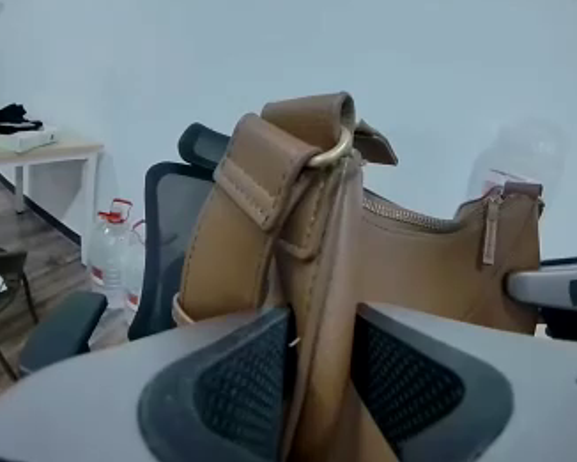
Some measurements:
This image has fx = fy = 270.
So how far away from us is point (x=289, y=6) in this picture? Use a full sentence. In camera coordinates, point (x=289, y=6) has a depth of 84.9 centimeters.
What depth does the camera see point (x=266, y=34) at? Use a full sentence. In this image, the depth of point (x=266, y=34) is roughly 91.1 centimeters.
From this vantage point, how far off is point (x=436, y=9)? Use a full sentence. Relative to the camera, point (x=436, y=9) sits at a depth of 70.8 centimeters.
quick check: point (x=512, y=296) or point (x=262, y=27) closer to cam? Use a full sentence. Of point (x=512, y=296) and point (x=262, y=27), the shallower in depth is point (x=512, y=296).
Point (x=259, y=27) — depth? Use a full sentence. The range from the camera to point (x=259, y=27) is 90.7 centimeters.
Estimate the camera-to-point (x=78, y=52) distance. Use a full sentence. The camera is separated from point (x=78, y=52) by 116.4 centimeters.
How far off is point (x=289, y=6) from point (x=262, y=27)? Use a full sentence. Taking depth into account, point (x=262, y=27) and point (x=289, y=6) are 14.3 centimeters apart.
